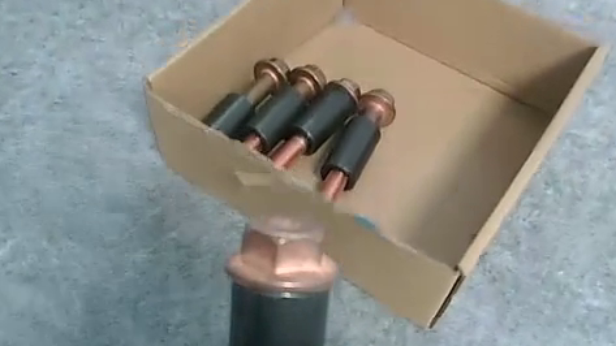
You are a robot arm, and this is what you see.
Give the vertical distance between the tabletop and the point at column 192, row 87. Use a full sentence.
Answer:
The point at column 192, row 87 is 3.3 centimeters above the tabletop.
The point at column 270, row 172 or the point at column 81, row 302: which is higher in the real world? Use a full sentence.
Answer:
Of the point at column 270, row 172 and the point at column 81, row 302, the point at column 270, row 172 is higher.
